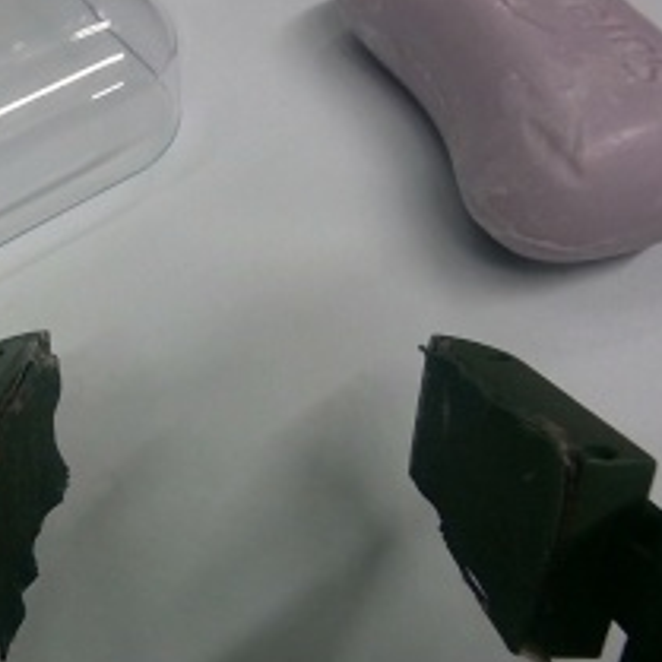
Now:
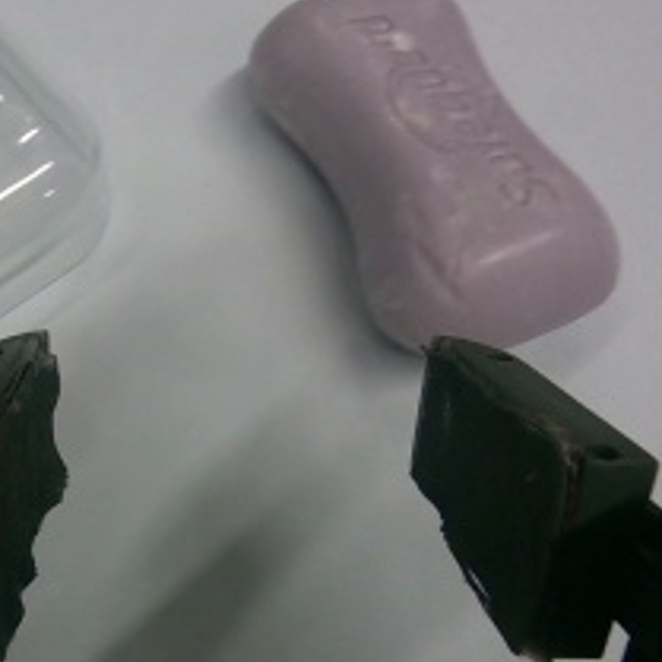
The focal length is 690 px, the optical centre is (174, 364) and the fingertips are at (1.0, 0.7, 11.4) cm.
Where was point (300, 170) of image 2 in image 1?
[384, 91]
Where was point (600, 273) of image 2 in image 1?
out of view
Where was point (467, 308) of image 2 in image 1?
[590, 186]
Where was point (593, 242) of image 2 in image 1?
out of view
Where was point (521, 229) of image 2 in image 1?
[648, 104]
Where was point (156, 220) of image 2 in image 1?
[230, 130]
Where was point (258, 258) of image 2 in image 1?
[337, 170]
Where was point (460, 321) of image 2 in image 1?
[583, 201]
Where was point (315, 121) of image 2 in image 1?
[406, 22]
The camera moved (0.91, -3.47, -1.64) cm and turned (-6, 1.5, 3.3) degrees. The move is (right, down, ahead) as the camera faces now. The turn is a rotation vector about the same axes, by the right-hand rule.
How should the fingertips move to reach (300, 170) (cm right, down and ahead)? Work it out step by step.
Match in image 1: (384, 91)
Lens distortion: small
Without the rotation = (384, 91) rotated by (6, -1.5, -3.3) degrees = (356, -6)
Shift in y = -6 − 170 = -176 px
Pixels from centre = -6 − 364 = -370 px
Depth = (focal length × move down − pixels from centre × move ahead) ÷ shift = (690 × (-3.47) − (-370) × (-1.64)) ÷ (-176) = (-2394.3 − 606.8) ÷ (-176) = -3001.1 ÷ (-176) = 17.1 cm
Right of the camera = (x − centre x) × depth ÷ focal length = (300 − 174) × 17.1 ÷ 690 = 3.1 cm
Down from the camera = (y − centre y) × depth ÷ focal length = (170 − 364) × 17.1 ÷ 690 = -4.8 cm
From the fingertips = (right, down, depth) − fingertips = (3.1, -4.8, 17.1) − (1.0, 0.7, 11.4) = (2.1, -5.5, 5.7) cm
Would the fingertips close on that exact spot? no
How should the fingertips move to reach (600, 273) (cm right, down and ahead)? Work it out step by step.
Match in image 1: out of view, so can't triangulate
Depth by eye ≈ 13.3 cm
Right of the camera = (x − centre x) × depth ÷ focal length = (600 − 174) × 13.3 ÷ 690 = 8.2 cm
Down from the camera = (y − centre y) × depth ÷ focal length = (273 − 364) × 13.3 ÷ 690 = -1.8 cm
From the fingertips = (right, down, depth) − fingertips = (8.2, -1.8, 13.3) − (1.0, 0.7, 11.4) = (7.2, -2.5, 1.9) cm
Would the fingertips close on that exact spot? no
